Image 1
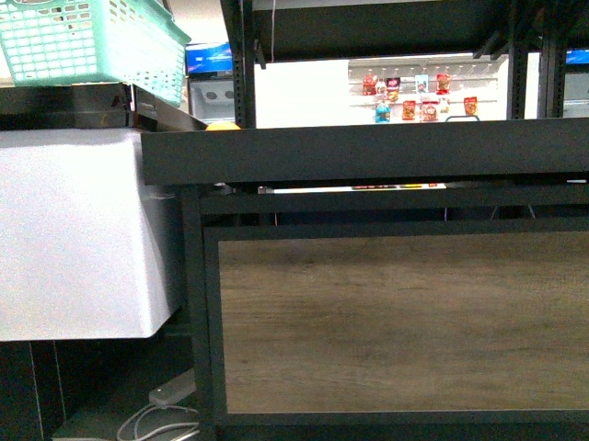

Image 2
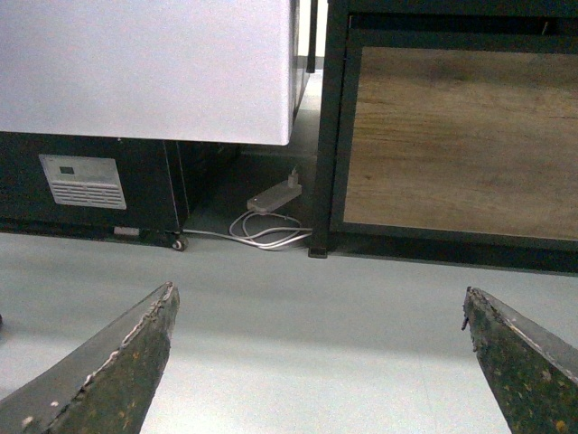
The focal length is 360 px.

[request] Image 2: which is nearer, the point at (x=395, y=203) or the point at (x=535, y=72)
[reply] The point at (x=535, y=72)
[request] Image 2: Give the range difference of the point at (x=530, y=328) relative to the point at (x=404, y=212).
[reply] -82.9cm
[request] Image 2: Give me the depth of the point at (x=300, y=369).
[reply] 72.5cm
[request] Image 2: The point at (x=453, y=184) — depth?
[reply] 85.5cm
